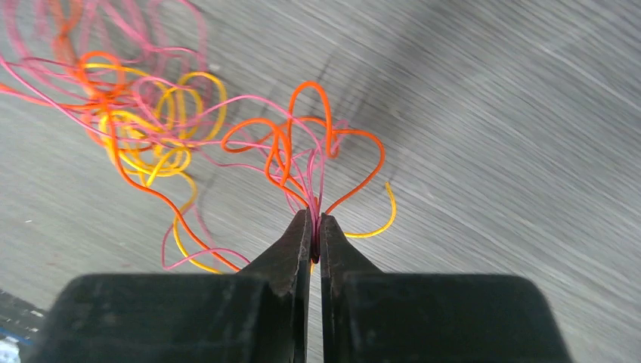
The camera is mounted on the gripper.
Query: Is the surface at (601, 42) nearer to the camera than the surface at (159, 268), or the other way round?
Result: surface at (601, 42)
Query: Estimate the camera's range to the surface at (593, 113). Answer in millimetres.
Result: 151
Query: How far does the camera sit from the surface at (293, 68) in millimetres?
Result: 163
Query: How far back from the lens is the surface at (491, 60) in millimetres?
Result: 148
Query: Of the surface at (36, 271) and the surface at (558, 123), which sits deeper in the scene?
Result: surface at (36, 271)
Query: Checking: how far is the surface at (558, 123) from the surface at (293, 68) in millimetres?
Result: 132
